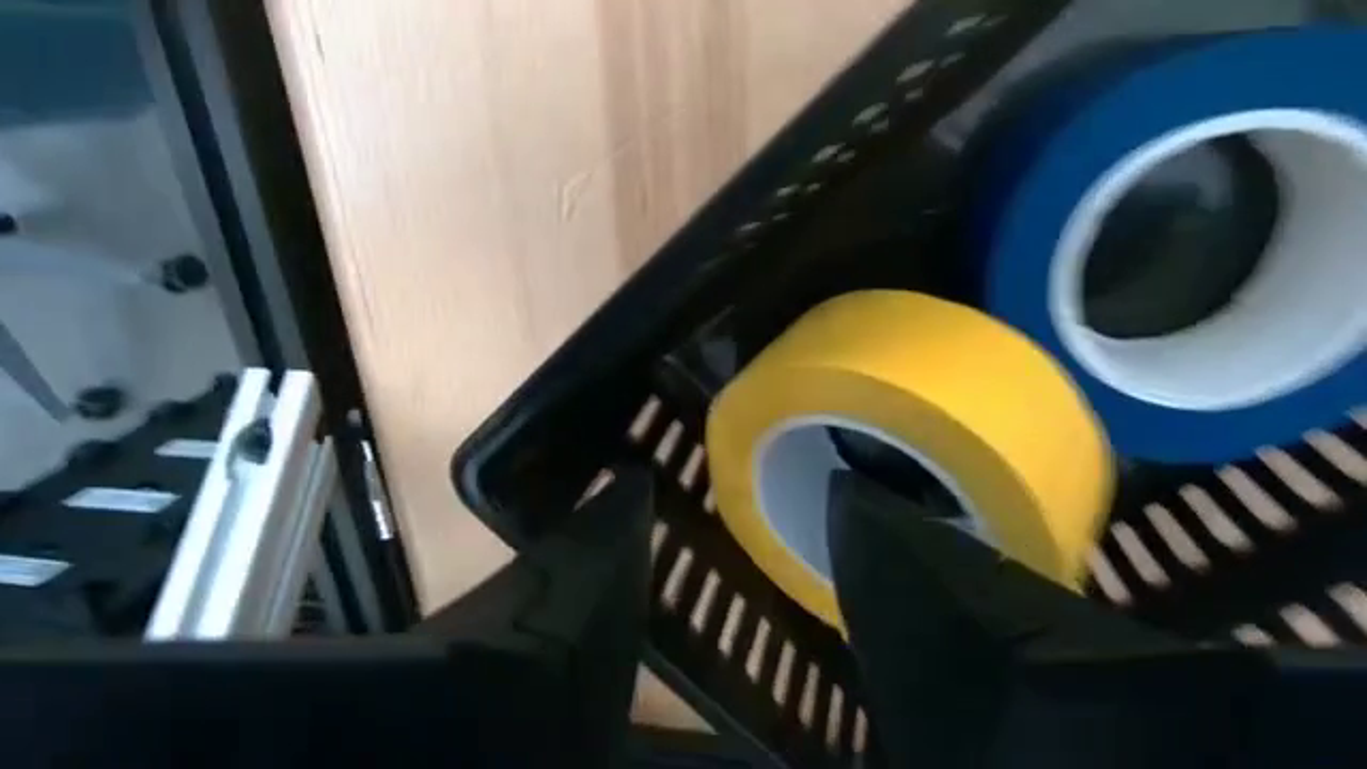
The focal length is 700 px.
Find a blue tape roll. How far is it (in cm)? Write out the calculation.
Pixel: (1212, 391)
Opposite edges: (1169, 43), (1169, 460)
Size in pixels = 460 - 43 = 417 px
Actual size ≈ 6.7 cm
Distance = focal length * actual size / size in pixels = 700 * 6.7 / 417 = 11.2 cm
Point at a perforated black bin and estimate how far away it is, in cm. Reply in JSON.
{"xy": [1231, 552], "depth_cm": 12.5}
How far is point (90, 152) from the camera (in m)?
0.153
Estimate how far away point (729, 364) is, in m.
0.143
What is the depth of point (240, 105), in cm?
14.0
